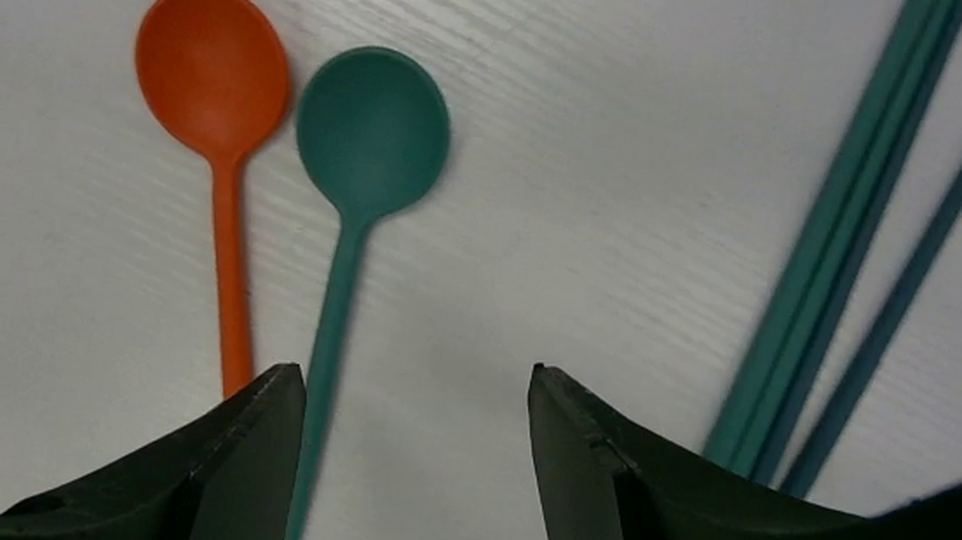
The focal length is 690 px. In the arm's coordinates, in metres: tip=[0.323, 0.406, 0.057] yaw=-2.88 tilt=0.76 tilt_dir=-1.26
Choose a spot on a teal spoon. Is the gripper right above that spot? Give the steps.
Teal spoon: pixel (373, 117)
Spot straight below the gripper: (423, 341)
Error right in the picture ≈ -0.012 m
Error up in the picture ≈ 0.061 m
Picture right, in the arm's axes = (cos(yaw), sin(yaw)) = (cos(-2.88), sin(-2.88)) = (-0.966, -0.259)
Picture up, in the arm's axes = (-sin(yaw), cos(yaw)) = (0.259, -0.966)
Move = error right × picture right + error up × picture up = -0.012 × (-0.966, -0.259) + 0.061 × (0.259, -0.966) = (0.027, -0.056) m
Goal = tip + move = (0.323, 0.406) + (0.027, -0.056) = (0.350, 0.350) m
Length of the move = √(0.027² + (-0.056)²) = 0.062 m
Lined up (within 0.02 m)? 0.062 ≥ 0.02, so no
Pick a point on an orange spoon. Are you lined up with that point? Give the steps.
Orange spoon: pixel (211, 61)
Spot straight below the gripper: (423, 341)
Error right in the picture ≈ -0.053 m
Error up in the picture ≈ 0.075 m
Picture right, in the arm's axes = (cos(yaw), sin(yaw)) = (cos(-2.88), sin(-2.88)) = (-0.966, -0.259)
Picture up, in the arm's axes = (-sin(yaw), cos(yaw)) = (0.259, -0.966)
Move = error right × picture right + error up × picture up = -0.053 × (-0.966, -0.259) + 0.075 × (0.259, -0.966) = (0.071, -0.059) m
Goal = tip + move = (0.323, 0.406) + (0.071, -0.059) = (0.394, 0.347) m
Length of the move = √(0.071² + (-0.059)²) = 0.092 m
Lined up (within 0.02 m)? 0.092 ≥ 0.02, so no
